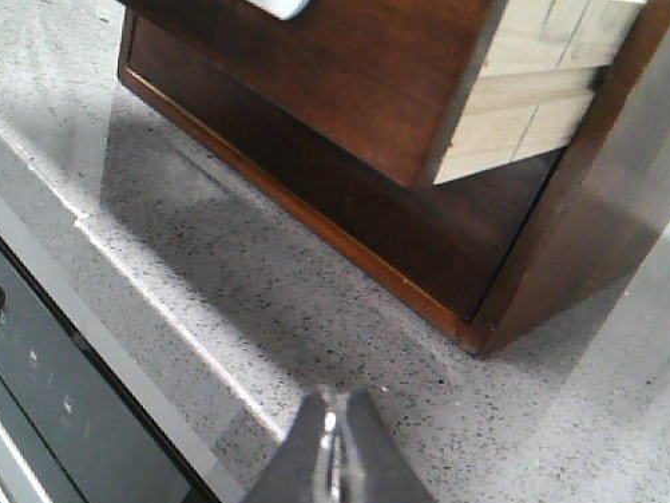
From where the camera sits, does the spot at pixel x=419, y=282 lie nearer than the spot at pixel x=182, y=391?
no
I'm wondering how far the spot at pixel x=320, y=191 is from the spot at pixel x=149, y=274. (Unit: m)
0.116 m
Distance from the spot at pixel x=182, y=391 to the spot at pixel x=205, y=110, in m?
0.219 m
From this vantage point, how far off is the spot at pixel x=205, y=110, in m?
0.442 m
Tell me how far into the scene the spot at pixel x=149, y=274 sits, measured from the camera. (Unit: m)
0.312 m
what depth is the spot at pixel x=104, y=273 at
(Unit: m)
0.321 m
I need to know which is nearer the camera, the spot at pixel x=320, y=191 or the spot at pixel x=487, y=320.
the spot at pixel x=487, y=320
